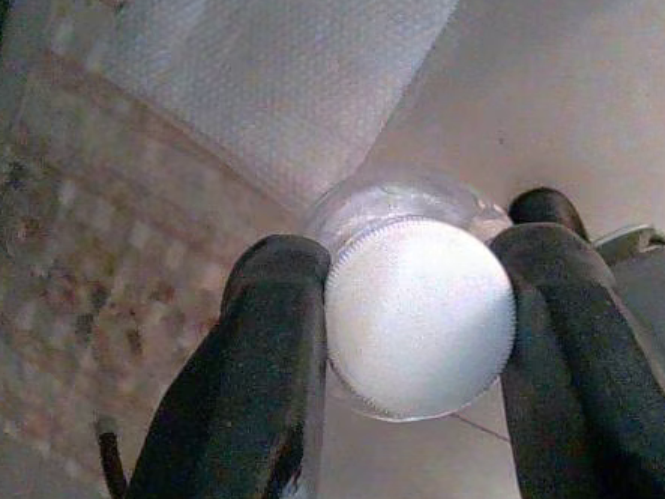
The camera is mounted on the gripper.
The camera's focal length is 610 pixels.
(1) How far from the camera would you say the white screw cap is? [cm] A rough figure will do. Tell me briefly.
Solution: Roughly 9 centimeters from the viewpoint.
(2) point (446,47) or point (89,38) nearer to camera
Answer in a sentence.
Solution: That would be point (446,47).
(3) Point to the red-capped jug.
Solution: I can't spot any red-capped jug.
